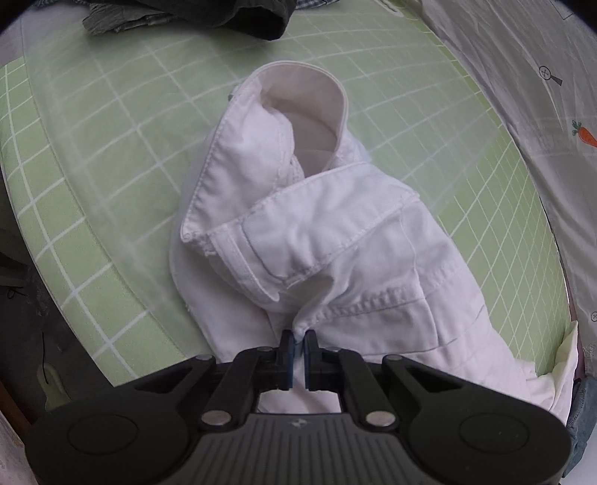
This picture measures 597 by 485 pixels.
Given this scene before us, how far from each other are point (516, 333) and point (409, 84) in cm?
38.2

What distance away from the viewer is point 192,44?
177 millimetres

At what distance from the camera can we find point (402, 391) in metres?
0.07

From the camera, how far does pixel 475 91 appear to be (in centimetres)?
36.7

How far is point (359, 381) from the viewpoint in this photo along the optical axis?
7.8 cm

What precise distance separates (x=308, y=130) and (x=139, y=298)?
0.500 feet

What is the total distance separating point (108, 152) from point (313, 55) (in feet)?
0.71

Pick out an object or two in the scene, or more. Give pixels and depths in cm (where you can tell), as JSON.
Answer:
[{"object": "smooth green gridded mat", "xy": [112, 157], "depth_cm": 14.9}, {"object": "white cotton garment", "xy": [336, 239]}]

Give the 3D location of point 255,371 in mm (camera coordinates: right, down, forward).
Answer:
(-15, 35, 92)

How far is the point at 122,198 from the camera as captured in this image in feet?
0.50

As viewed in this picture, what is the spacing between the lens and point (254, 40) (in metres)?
0.20

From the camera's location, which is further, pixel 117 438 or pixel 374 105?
pixel 374 105

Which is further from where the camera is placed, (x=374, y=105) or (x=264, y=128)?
(x=374, y=105)

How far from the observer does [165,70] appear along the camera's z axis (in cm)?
16.7

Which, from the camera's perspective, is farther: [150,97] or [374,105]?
[374,105]

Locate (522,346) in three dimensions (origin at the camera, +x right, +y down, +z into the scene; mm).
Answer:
(352, 119, 320)

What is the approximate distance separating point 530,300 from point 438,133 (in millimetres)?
313

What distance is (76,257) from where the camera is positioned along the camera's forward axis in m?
0.14
